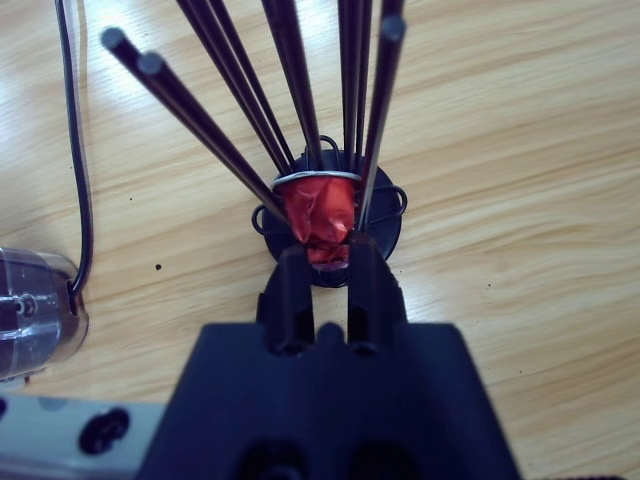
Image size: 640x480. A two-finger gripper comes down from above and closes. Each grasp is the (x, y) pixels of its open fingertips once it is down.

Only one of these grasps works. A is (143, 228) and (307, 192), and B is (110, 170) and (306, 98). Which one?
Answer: B

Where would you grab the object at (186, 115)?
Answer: [[177, 185], [260, 111]]

